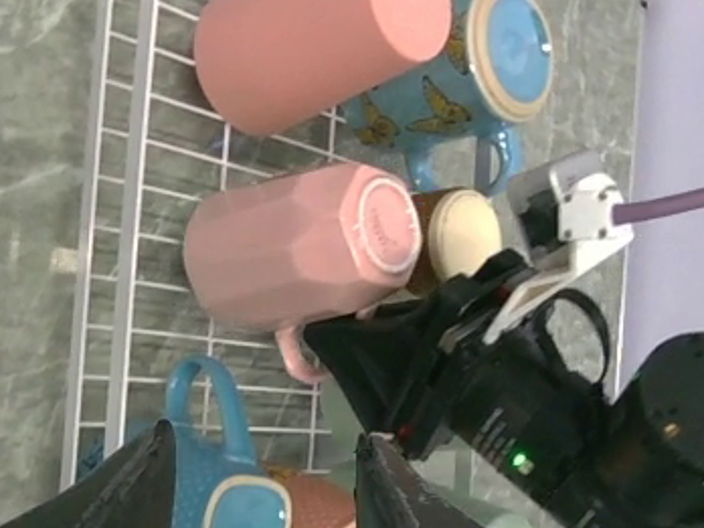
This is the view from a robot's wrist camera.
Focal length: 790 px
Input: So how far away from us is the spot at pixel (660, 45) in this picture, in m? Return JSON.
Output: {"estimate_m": 0.991}
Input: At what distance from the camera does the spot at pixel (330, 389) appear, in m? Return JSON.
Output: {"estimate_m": 0.520}
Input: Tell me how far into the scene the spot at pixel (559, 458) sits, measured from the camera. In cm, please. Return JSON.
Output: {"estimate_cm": 34.0}
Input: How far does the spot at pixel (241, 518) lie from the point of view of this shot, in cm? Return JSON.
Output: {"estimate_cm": 34.3}
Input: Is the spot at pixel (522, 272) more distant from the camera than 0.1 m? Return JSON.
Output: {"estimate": true}
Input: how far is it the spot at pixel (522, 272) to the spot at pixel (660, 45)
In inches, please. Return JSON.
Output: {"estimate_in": 29.6}
